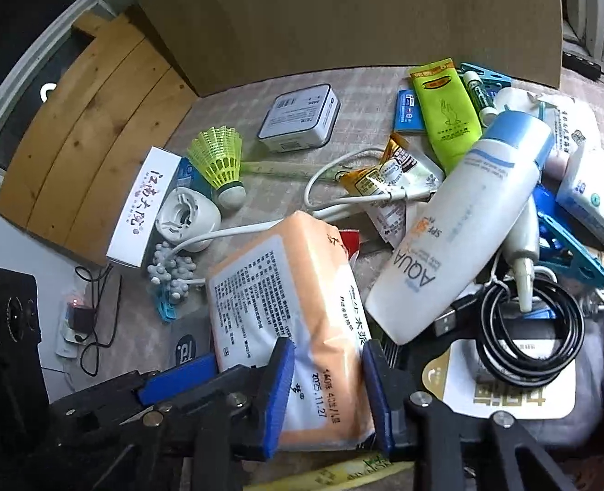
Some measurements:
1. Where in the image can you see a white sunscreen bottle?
column 457, row 228
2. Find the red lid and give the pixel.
I don't see a red lid.
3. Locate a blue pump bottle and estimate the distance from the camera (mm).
I can't see the blue pump bottle here.
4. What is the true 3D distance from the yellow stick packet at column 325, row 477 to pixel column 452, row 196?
176 millimetres
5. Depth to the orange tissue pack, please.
131 millimetres
